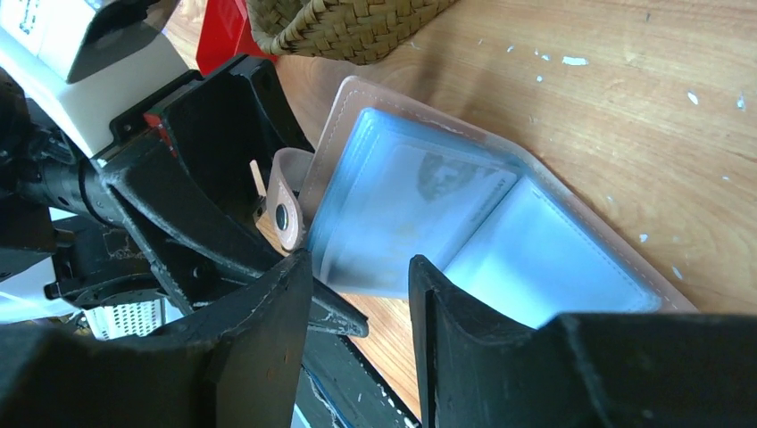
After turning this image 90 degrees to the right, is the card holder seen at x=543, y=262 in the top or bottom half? Bottom
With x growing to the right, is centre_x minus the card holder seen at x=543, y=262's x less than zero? Yes
